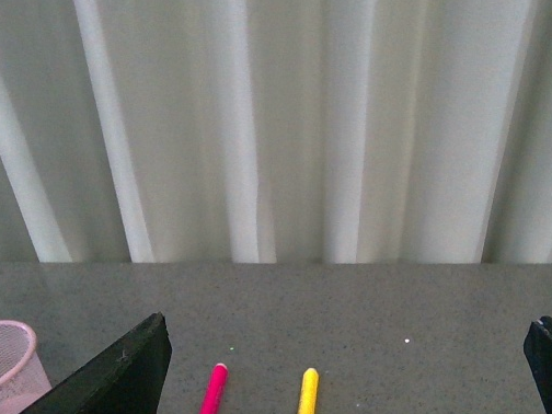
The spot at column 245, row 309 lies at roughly fifty-five centimetres from the camera.
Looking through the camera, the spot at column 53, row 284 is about sixty-two centimetres away.
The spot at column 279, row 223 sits sixty-four centimetres from the camera.
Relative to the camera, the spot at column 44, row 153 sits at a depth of sixty centimetres.
